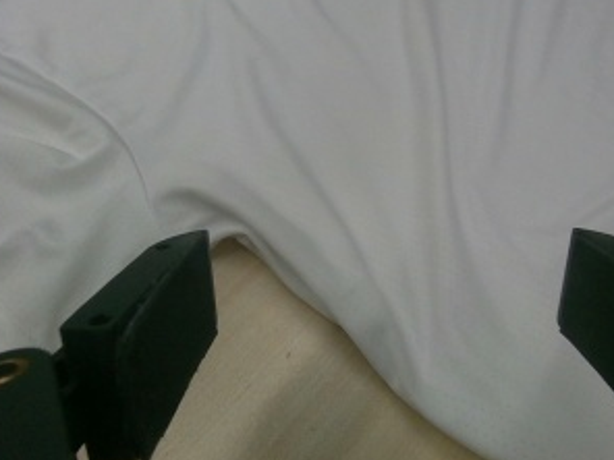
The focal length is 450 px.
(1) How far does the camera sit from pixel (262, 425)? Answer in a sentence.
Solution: It's roughly 140 mm from the lens.
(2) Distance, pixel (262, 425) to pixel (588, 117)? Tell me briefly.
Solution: Approximately 206 mm.
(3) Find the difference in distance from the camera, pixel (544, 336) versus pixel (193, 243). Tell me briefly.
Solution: Just about 61 mm.
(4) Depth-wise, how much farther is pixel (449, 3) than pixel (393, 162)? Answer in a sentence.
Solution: Pixel (449, 3) is 70 mm farther back.
